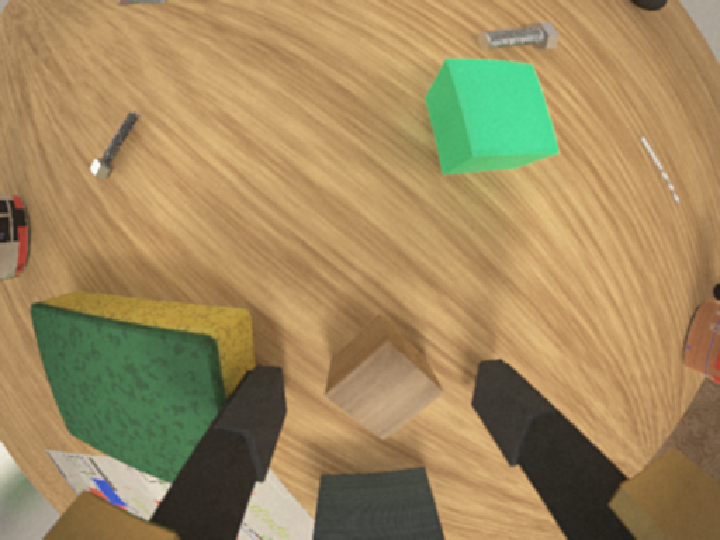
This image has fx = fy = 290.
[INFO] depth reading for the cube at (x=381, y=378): 7.4 centimeters
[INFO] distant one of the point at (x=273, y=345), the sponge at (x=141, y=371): the point at (x=273, y=345)
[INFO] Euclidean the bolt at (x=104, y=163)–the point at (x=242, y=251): 7.8 centimeters
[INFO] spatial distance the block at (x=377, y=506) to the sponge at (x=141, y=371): 9.9 centimeters
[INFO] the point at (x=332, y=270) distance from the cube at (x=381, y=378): 3.9 centimeters
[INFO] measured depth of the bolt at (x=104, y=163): 8.1 centimeters
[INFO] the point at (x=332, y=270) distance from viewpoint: 9.5 centimeters
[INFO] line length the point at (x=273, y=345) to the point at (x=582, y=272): 12.9 centimeters
